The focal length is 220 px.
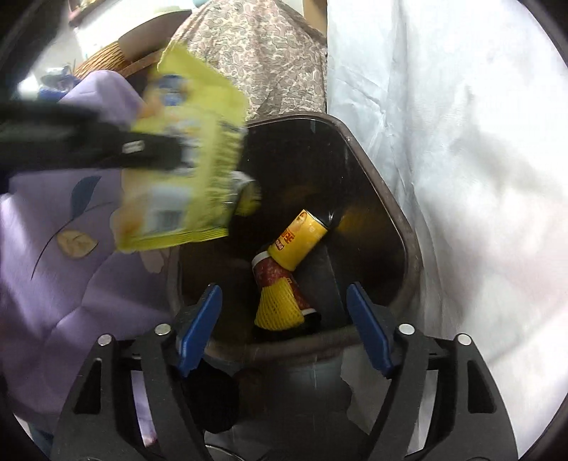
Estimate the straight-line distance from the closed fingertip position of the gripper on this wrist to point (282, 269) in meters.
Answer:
0.293

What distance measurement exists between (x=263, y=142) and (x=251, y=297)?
277 mm

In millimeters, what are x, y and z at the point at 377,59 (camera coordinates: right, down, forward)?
(126, -230, 207)

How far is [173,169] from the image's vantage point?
113 mm

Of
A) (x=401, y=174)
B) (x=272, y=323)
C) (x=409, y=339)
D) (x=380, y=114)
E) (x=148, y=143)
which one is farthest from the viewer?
(x=272, y=323)

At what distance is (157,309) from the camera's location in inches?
9.00

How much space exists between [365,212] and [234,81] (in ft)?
2.012

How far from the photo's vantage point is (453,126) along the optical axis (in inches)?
3.72

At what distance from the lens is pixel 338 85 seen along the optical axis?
0.315 m

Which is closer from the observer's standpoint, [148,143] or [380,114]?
[148,143]

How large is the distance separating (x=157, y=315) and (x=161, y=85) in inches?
9.42

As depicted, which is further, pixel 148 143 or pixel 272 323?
pixel 272 323

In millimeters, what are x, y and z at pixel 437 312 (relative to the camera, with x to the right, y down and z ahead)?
(100, 54, 109)

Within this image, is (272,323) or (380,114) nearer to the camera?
(380,114)

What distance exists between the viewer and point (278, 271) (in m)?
0.414

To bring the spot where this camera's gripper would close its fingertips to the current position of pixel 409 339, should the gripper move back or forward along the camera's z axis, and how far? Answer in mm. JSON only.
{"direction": "back", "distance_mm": 65}

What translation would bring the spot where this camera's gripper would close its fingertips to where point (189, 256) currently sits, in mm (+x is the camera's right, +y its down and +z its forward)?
(-93, -10, 68)

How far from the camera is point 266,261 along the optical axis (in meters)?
0.430

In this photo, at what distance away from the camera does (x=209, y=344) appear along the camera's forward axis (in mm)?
131

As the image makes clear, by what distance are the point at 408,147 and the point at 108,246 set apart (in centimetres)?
32.1

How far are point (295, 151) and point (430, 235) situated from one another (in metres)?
0.253

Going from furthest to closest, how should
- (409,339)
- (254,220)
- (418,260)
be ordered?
(254,220) → (418,260) → (409,339)

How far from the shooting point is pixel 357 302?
98 mm

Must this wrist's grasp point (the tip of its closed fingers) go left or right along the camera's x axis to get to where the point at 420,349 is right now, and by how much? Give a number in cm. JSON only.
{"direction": "right", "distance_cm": 4.8}

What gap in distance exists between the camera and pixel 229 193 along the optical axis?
6.59 inches

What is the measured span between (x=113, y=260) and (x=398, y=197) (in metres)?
0.319

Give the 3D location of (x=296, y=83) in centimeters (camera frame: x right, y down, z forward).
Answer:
(4.3, -47.6, 59.9)
